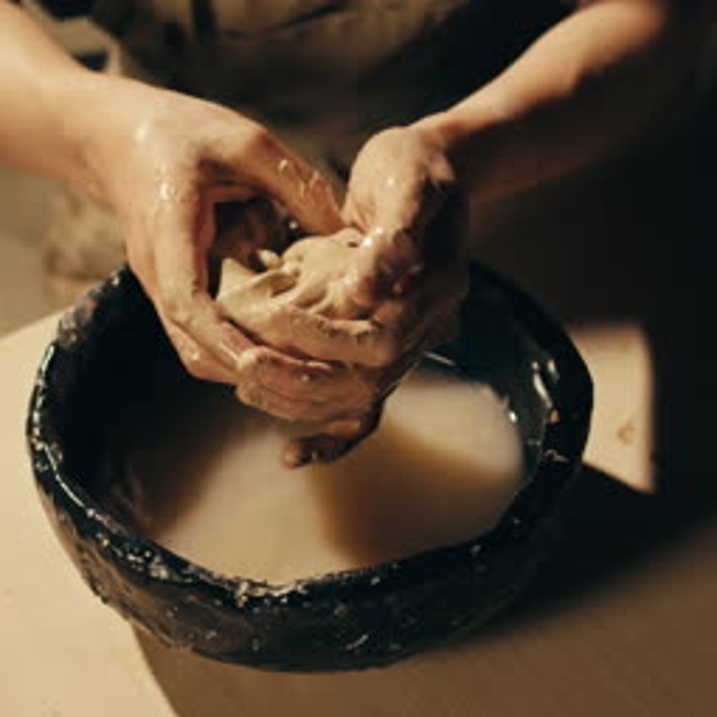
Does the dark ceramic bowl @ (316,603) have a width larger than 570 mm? No.
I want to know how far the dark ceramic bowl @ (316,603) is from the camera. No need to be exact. I'd estimate 76 cm.
